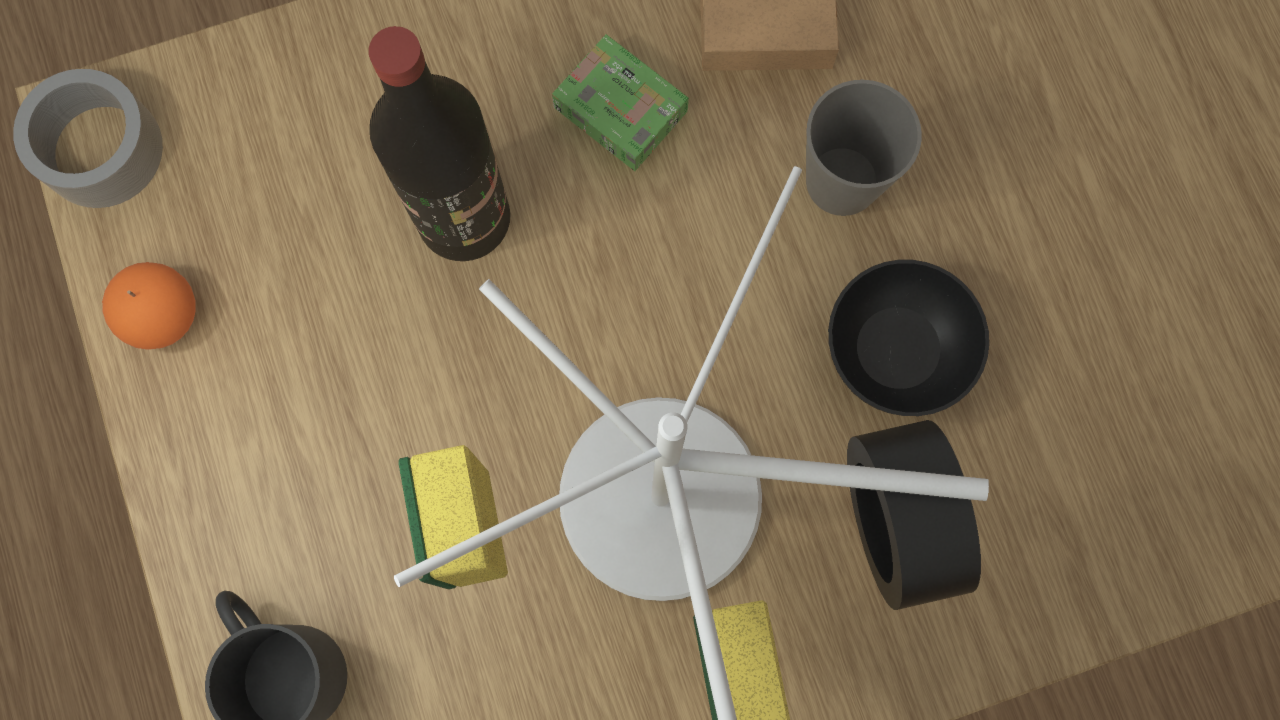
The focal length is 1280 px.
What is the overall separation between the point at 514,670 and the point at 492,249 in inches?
12.95

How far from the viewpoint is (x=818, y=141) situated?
100.9 centimetres

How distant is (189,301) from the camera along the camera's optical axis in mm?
980

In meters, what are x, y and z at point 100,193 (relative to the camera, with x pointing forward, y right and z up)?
(1.007, -0.425, 0.131)

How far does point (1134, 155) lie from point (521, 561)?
59.4cm

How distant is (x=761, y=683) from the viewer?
71.7 cm

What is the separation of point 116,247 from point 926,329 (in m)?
0.650

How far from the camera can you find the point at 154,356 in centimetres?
100.9

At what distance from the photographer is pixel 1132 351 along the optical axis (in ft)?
3.319

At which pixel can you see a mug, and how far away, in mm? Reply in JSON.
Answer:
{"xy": [272, 669], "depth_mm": 955}

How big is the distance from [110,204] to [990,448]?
727 millimetres

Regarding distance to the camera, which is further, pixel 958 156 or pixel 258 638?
pixel 958 156

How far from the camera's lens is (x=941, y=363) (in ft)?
3.290

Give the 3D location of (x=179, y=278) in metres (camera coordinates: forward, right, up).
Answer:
(0.979, -0.352, 0.062)

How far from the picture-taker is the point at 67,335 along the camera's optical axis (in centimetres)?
175.6

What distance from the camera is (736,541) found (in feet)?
3.169

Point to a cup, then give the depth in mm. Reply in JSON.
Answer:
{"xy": [858, 145], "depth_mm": 1033}

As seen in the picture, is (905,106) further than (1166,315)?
No
